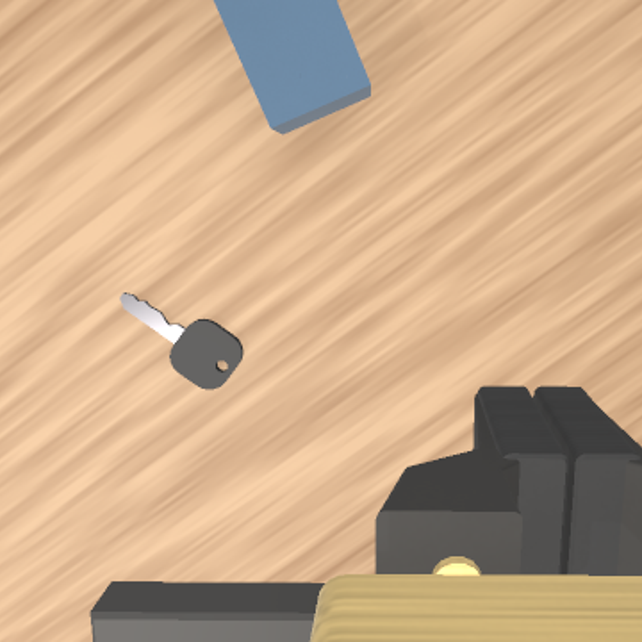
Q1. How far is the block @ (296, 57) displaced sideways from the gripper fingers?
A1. For the block @ (296, 57): 5.0 cm to the left.

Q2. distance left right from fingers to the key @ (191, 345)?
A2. For the key @ (191, 345): 9.1 cm to the left.

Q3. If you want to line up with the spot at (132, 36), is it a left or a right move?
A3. Hmm, left.

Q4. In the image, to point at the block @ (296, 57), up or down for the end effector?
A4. I'd say up.

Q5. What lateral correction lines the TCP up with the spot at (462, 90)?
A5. 0.3 cm to the left, more or less.

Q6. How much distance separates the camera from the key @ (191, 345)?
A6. Roughly 22.3 cm.

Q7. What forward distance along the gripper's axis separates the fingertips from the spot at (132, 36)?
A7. Something like 10.8 cm.

